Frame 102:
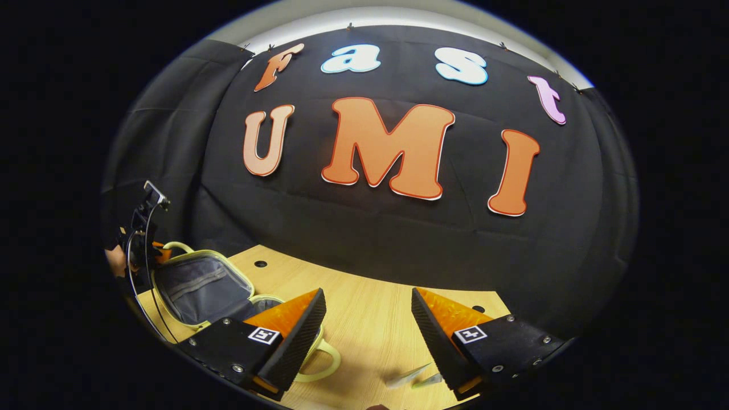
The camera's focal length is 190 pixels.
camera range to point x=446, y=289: 58.7 cm
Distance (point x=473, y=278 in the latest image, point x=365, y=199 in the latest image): 50.4 cm
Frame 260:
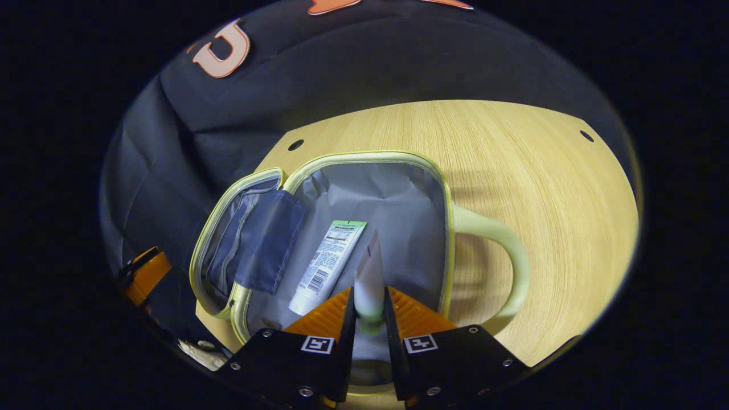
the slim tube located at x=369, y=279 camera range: 11.8 cm
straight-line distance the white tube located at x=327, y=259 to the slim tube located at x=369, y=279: 10.5 cm
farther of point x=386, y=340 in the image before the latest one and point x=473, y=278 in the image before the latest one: point x=473, y=278 in the image before the latest one
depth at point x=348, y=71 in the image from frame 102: 45.3 cm
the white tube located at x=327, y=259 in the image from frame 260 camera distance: 20.9 cm
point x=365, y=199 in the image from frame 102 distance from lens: 53.7 cm
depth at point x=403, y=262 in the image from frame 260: 19.3 cm
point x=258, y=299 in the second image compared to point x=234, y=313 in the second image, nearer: point x=234, y=313 in the second image
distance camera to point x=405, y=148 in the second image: 30.1 cm
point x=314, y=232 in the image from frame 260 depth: 24.9 cm
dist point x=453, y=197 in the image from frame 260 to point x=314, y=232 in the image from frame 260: 19.7 cm
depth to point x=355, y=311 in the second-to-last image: 46.1 cm
